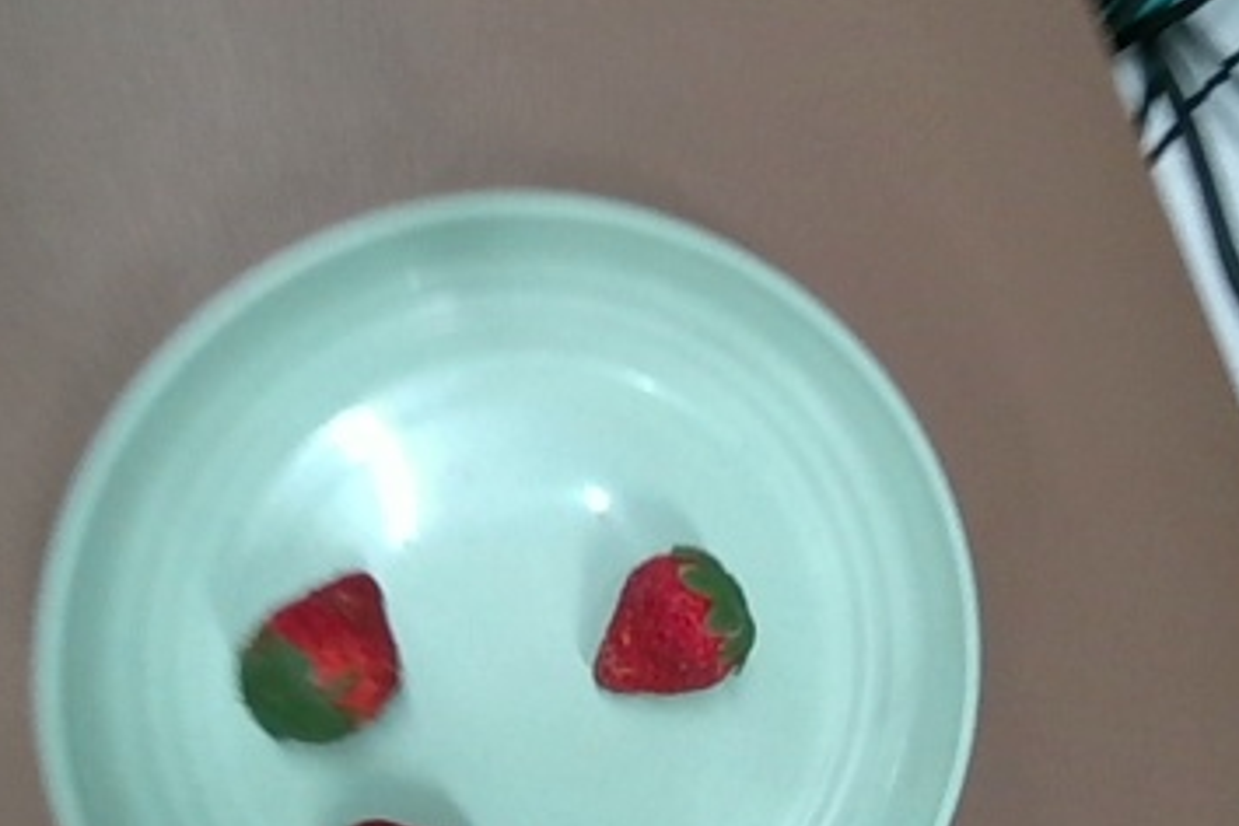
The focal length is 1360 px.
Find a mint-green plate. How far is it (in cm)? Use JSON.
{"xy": [488, 397], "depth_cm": 31.1}
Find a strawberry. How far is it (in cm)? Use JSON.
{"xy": [684, 631], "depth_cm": 29.1}
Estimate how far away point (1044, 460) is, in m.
0.348
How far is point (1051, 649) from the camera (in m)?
0.345
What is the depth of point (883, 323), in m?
0.340
